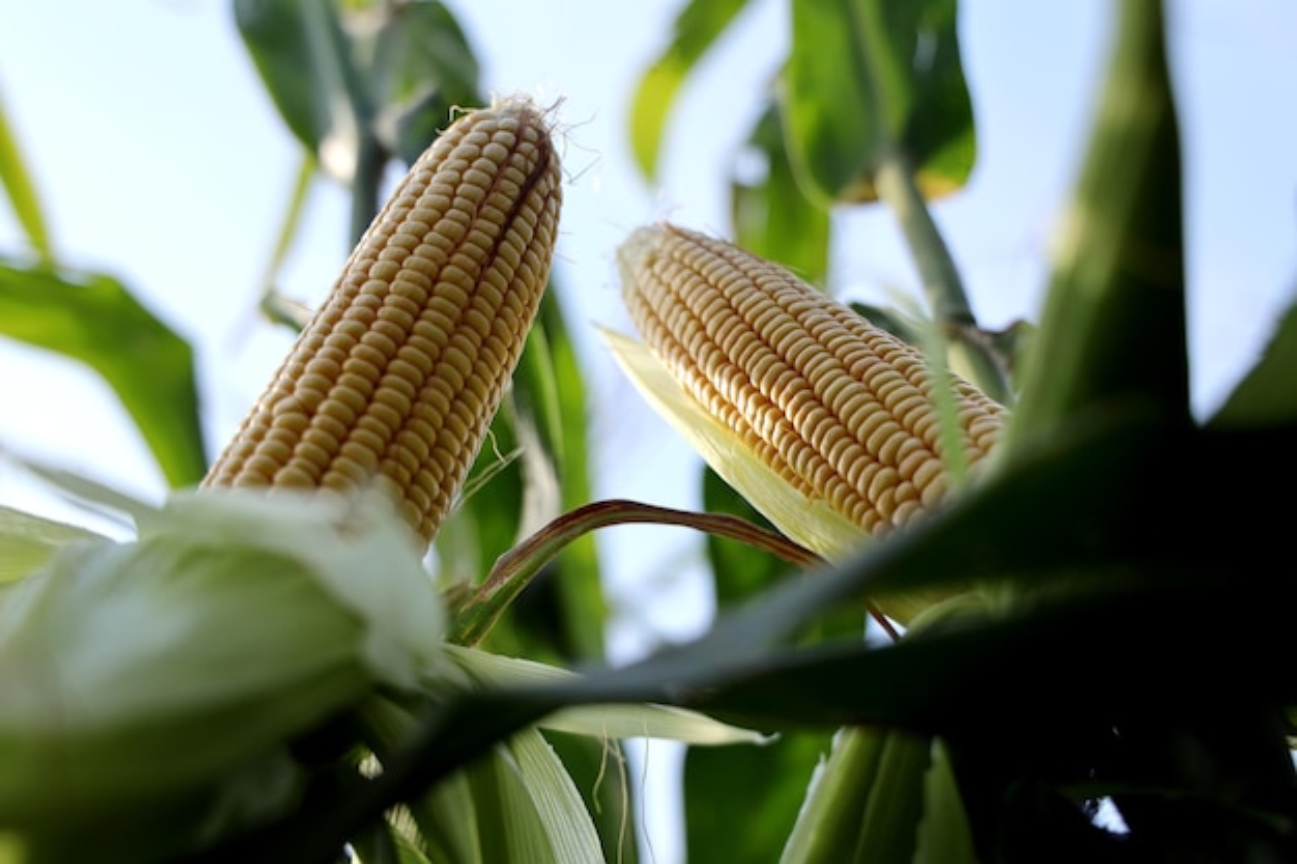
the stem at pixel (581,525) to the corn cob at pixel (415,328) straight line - 7 cm
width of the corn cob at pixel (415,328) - 5 cm
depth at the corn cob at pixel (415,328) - 52 cm
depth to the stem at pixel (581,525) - 52 cm
